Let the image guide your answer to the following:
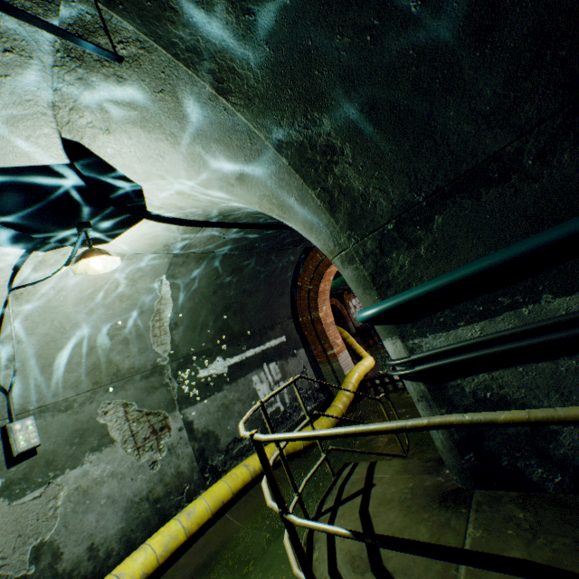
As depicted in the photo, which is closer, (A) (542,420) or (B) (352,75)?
(A) (542,420)

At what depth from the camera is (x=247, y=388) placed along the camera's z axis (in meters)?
6.91

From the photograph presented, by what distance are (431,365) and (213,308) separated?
5113 millimetres

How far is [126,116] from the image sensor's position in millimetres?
2203

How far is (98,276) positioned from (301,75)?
12.8 feet

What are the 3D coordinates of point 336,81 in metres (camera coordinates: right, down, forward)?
(0.31, -1.39, 1.93)

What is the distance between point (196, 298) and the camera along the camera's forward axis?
611 centimetres

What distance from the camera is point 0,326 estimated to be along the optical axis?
3.51m

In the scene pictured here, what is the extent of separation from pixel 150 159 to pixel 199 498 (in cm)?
533

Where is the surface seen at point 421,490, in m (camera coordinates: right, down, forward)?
(1.19, 1.82, 2.61)

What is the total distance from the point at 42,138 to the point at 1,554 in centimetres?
441

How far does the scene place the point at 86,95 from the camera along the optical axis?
2023mm

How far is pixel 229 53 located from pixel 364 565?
368 centimetres

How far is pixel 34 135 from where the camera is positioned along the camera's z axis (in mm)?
2057

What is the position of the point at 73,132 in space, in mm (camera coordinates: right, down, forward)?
(-1681, -1223, 2256)

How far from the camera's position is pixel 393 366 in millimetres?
2857

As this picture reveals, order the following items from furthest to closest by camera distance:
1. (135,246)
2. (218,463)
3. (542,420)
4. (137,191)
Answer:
(218,463)
(135,246)
(137,191)
(542,420)

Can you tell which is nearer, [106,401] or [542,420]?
[542,420]

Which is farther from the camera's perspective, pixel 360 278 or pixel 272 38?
pixel 360 278

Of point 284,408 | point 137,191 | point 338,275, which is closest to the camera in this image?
point 137,191

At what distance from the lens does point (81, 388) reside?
14.8ft

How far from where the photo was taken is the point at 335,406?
735 cm

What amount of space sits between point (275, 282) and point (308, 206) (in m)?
5.55
